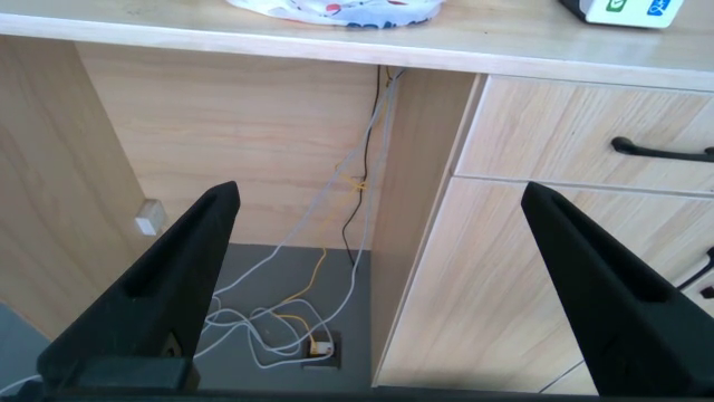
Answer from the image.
The picture puts pixel (368, 370) at a depth of 112.6 centimetres.
Between pixel (345, 333) and pixel (73, 232), the one that lies farther from the camera is pixel (345, 333).
Along the camera's viewing axis, pixel (695, 256) is 58.3 centimetres out.
Seen from the camera, pixel (339, 182) lies at a depth of 114.9 centimetres.
The camera sees pixel (92, 84) at a depth of 93.2 centimetres.
A string stretched from pixel (339, 182) to pixel (73, 232) would measure 69.2 centimetres.
Pixel (345, 333) lies at a distance from pixel (368, 370) of about 13.0 centimetres.
